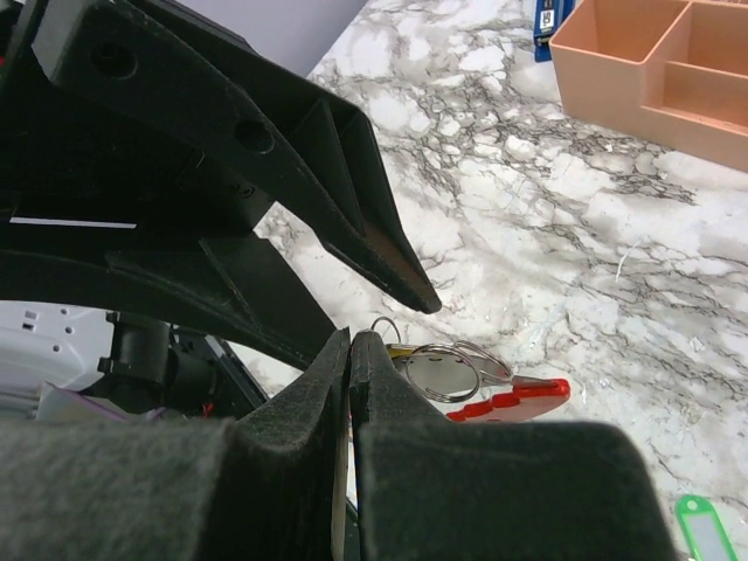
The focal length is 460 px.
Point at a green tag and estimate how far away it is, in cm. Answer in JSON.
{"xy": [707, 540], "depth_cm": 28.5}
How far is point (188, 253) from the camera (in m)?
0.155
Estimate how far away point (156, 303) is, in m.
0.142
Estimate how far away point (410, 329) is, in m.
0.443
